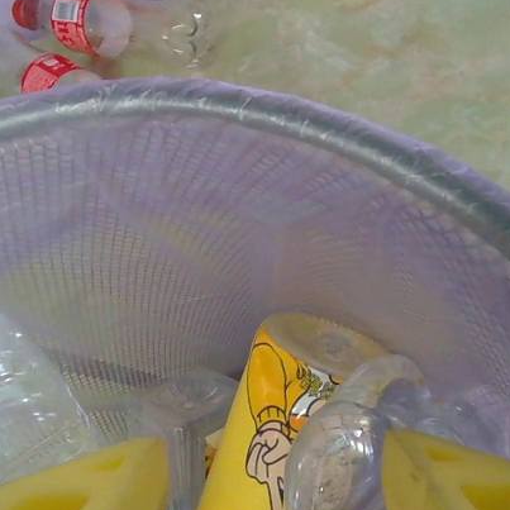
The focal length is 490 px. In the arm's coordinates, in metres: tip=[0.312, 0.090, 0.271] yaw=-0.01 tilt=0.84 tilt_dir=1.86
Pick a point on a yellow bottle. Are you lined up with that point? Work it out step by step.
Yellow bottle: pixel (262, 441)
Going straight down, the gripper lands at: (398, 449)
Gap right in the image ≈ -0.040 m
Gap up in the image ≈ 0.005 m
Image right, in the arm's axes = (cos(yaw), sin(yaw)) = (cos(-0.01), sin(-0.01)) = (1.000, -0.010)
Image up, in the arm's axes = (-sin(yaw), cos(yaw)) = (0.010, 1.000)
Move = gap right · image right + gap up · image up = -0.040 · (1.000, -0.010) + 0.005 · (0.010, 1.000) = (-0.040, 0.005) m
New position = tip + move = (0.312, 0.090) + (-0.040, 0.005) = (0.272, 0.095) m
Length of the move = √((-0.040)² + 0.005²) = 0.040 m
Lined up (within 0.02 m)? 0.040 ≥ 0.02, so no
